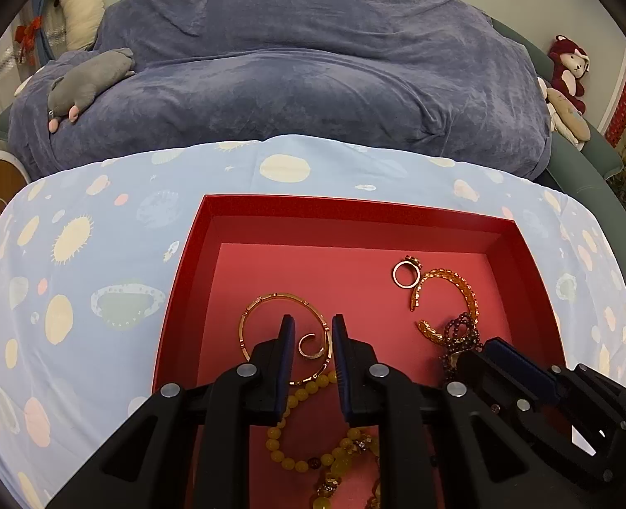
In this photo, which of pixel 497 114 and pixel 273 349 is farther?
pixel 497 114

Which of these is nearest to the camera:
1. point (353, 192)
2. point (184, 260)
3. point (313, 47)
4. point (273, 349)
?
point (273, 349)

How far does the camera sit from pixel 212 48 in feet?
2.37

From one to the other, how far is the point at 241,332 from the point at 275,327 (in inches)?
0.86

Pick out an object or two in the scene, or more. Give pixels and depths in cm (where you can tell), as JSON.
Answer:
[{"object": "red box", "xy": [353, 212], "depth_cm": 16.3}, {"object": "amber link bracelet", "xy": [456, 289]}, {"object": "blue patterned sheet", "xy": [84, 276]}, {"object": "dark blue blanket", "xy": [311, 90], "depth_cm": 57.0}, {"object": "small open gold ring", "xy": [310, 347]}, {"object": "grey plush", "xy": [88, 86]}]

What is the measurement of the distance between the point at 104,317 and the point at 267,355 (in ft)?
0.50

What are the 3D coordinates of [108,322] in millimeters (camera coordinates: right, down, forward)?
(-154, 51, 141)

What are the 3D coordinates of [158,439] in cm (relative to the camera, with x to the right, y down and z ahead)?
(-4.1, 4.9, 4.4)

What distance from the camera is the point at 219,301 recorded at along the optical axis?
161mm

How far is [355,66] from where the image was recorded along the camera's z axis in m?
0.63

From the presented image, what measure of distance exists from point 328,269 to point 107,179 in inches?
11.53

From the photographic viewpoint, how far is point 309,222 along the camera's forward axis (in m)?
0.17

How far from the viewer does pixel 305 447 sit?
11.4 centimetres

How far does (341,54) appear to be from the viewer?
743 millimetres

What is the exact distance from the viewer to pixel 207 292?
15.8 cm

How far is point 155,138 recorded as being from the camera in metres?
0.57

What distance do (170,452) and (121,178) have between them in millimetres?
306
